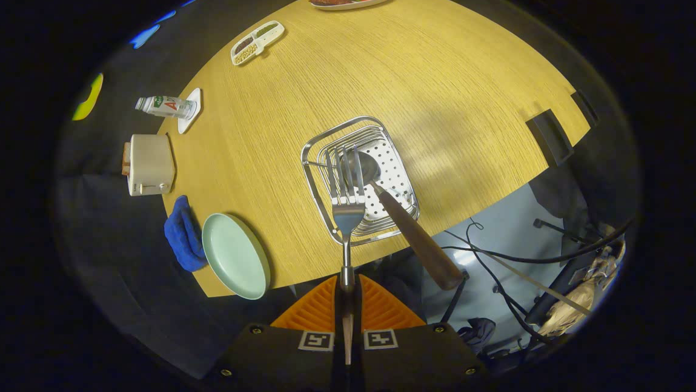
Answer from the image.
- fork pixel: column 348, row 218
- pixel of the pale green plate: column 235, row 256
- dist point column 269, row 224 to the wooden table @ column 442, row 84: 0.361 metres.
